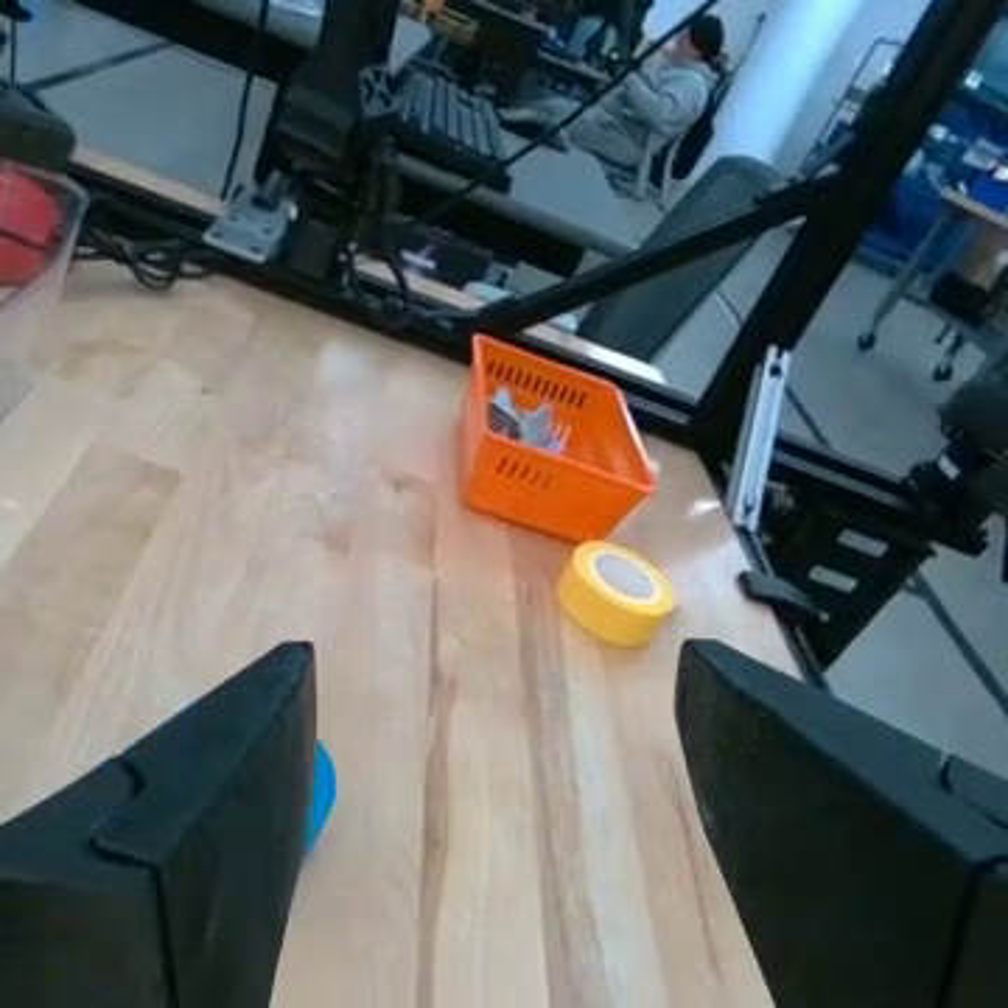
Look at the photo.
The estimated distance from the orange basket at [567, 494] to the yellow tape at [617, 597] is 8.0 centimetres.
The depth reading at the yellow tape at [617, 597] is 47.4 centimetres.
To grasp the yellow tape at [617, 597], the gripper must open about 5.5 centimetres.
